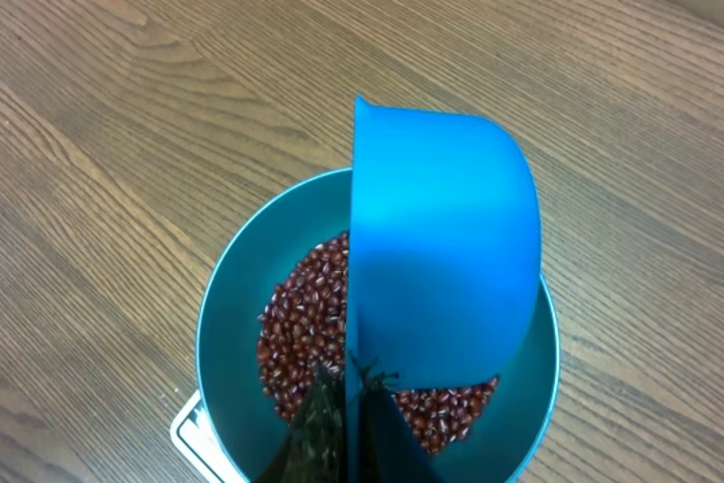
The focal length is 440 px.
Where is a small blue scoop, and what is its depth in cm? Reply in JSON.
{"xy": [445, 205], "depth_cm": 10.0}
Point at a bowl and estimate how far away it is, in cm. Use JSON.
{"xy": [302, 216], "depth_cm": 24.2}
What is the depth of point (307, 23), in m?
0.36
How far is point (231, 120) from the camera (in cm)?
34.8
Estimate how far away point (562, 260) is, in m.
0.30
